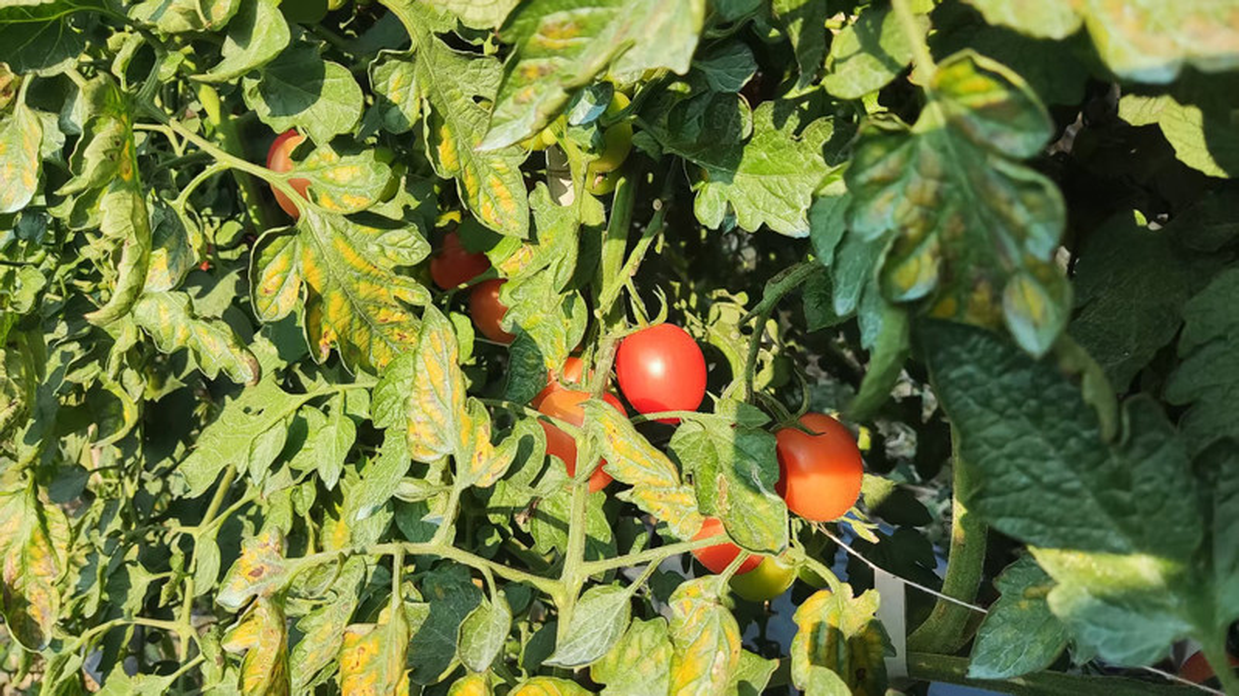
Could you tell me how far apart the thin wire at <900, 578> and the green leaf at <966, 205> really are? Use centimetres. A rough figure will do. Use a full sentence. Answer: Measured point to point, the thin wire at <900, 578> and the green leaf at <966, 205> are 29 cm apart.
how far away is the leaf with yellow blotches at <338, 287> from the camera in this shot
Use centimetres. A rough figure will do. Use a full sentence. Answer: Seen from the camera, the leaf with yellow blotches at <338, 287> lies at a depth of 68 cm.
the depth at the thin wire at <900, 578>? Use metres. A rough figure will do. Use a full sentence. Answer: From where the picture was taken, the thin wire at <900, 578> is about 0.68 m away.
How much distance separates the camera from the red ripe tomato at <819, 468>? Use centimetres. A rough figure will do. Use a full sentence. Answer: The distance between the lens and the red ripe tomato at <819, 468> is 75 cm.
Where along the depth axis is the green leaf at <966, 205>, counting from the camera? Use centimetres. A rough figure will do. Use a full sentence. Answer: The green leaf at <966, 205> appears at a camera distance of 44 cm.
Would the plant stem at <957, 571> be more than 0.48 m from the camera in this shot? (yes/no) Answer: yes
